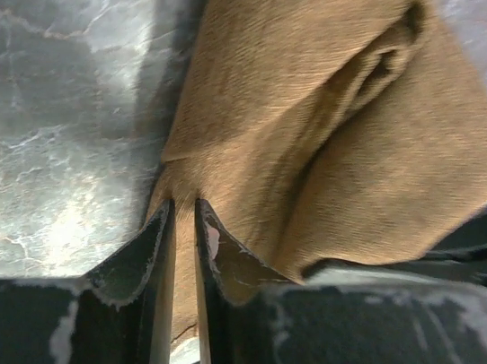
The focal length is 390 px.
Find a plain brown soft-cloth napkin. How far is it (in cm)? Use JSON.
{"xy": [345, 147], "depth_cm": 14.3}
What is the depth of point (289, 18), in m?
0.10
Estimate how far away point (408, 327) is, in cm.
3.1
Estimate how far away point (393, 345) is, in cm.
3.0
